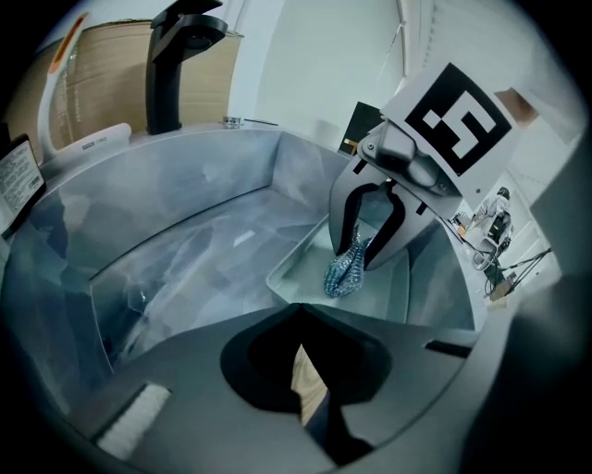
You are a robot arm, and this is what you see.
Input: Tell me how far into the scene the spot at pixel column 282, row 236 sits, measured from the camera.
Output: 231 millimeters
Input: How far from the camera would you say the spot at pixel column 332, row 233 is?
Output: 156 millimeters
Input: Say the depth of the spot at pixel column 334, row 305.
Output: 161 millimeters
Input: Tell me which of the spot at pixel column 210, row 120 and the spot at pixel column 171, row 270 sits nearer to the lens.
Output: The spot at pixel column 171, row 270
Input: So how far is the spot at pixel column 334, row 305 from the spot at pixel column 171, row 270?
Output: 215 millimeters
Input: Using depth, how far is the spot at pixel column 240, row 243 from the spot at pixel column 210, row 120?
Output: 272 millimeters
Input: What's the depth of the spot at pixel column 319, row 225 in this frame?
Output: 216 millimeters
